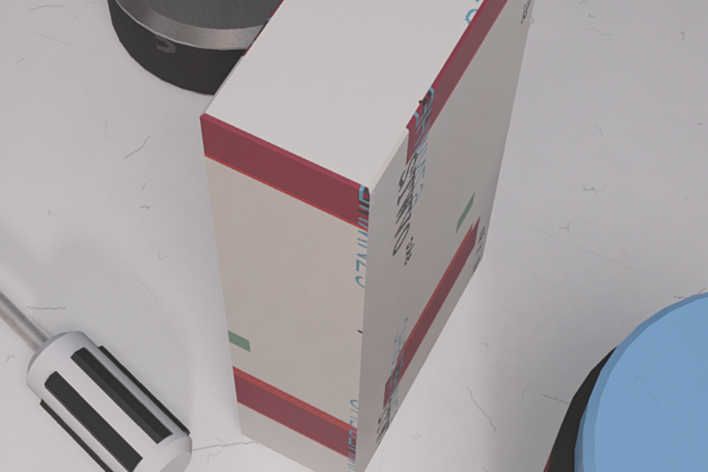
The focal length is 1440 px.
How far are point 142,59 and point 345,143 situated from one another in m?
0.213

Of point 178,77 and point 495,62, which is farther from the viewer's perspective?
point 178,77

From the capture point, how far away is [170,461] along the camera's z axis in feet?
1.283

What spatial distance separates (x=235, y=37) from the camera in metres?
0.445

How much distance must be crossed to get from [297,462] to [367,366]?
80 millimetres

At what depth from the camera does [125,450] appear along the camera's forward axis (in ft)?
1.277

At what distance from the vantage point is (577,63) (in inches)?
19.04

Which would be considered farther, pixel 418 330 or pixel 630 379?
pixel 418 330

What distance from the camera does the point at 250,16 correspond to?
44.7 cm

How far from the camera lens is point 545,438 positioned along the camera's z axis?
1.368 ft

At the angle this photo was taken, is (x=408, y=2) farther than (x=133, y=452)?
No

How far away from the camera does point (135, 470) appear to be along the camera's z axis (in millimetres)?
389

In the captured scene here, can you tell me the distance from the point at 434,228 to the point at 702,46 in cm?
18.6

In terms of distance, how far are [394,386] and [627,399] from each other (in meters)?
0.111

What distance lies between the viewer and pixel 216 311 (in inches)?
17.13

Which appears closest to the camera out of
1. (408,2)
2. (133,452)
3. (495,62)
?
(408,2)

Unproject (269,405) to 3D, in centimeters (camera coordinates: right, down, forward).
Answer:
(-2.3, 4.5, 38.4)

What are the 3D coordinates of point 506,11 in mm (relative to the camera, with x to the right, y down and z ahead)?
(33, -49, 310)

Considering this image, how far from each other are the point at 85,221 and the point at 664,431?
0.223 metres

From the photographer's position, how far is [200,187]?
0.457 metres

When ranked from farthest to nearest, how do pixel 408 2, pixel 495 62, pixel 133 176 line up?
1. pixel 133 176
2. pixel 495 62
3. pixel 408 2

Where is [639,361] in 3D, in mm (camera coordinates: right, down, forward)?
(59, 26, 296)

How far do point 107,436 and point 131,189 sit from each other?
0.312 feet
